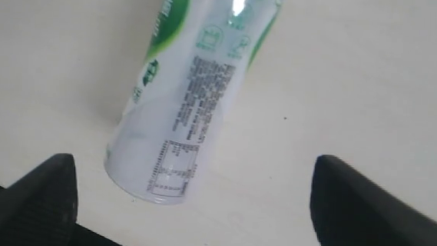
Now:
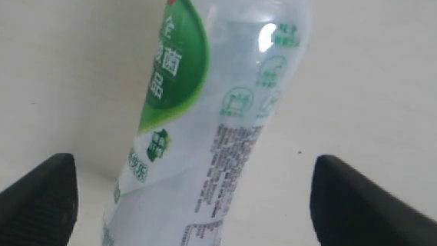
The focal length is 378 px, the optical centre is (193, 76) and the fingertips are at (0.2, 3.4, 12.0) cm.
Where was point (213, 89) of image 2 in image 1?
[191, 25]
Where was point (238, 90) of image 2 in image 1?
[211, 28]
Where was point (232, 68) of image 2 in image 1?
[206, 9]
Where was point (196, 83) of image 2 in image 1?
[179, 20]
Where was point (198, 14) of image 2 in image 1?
out of view
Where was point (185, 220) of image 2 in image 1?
[163, 135]
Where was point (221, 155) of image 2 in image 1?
[196, 83]
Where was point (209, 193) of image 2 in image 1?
[185, 116]
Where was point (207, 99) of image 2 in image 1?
[186, 33]
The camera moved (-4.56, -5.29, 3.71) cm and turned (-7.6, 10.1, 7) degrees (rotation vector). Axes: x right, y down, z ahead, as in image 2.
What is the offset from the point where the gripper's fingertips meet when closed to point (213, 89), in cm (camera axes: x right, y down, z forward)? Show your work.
Same point in image 1: (191, 25)
Lens distortion: small
Corrected for the turn = (191, 25) rotated by (7.6, -10.1, -7) degrees = (113, -24)
Parallax in y = -24 - 89 = -113 px
Pixels from centre = -24 - 76 = -100 px
Depth = (focal length * move down - pixels from centre * move ahead) / parallax = (378 * (-5.29) - (-100) * 3.71) / (-113) = (-1999.62 - (-371)) / (-113) = -1628.62 / (-113) = 14.4 cm
Right of the camera = (x - centre x) * depth / focal length = (213 - 193) * 14.4 / 378 = 0.8 cm
Down from the camera = (y - centre y) * depth / focal length = (89 - 76) * 14.4 / 378 = 0.5 cm
Offset = (right, down, depth) - fingertips = (0.8, 0.5, 14.4) - (0.2, 3.4, 12.0) = (0.6, -2.9, 2.4) cm
Between the fingers? no
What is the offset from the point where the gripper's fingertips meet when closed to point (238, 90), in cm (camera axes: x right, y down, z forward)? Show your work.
Same point in image 1: (211, 28)
Lens distortion: small
Corrected for the turn = (211, 28) rotated by (7.6, -10.1, -7) degrees = (134, -23)
Parallax in y = -23 - 90 = -113 px
Pixels from centre = -23 - 76 = -99 px
Depth = (focal length * move down - pixels from centre * move ahead) / parallax = (378 * (-5.29) - (-99) * 3.71) / (-113) = (-1999.62 - (-367.29)) / (-113) = -1632.33 / (-113) = 14.4 cm
Right of the camera = (x - centre x) * depth / focal length = (238 - 193) * 14.4 / 378 = 1.7 cm
Down from the camera = (y - centre y) * depth / focal length = (90 - 76) * 14.4 / 378 = 0.5 cm
Offset = (right, down, depth) - fingertips = (1.7, 0.5, 14.4) - (0.2, 3.4, 12.0) = (1.5, -2.9, 2.4) cm
Between the fingers? no
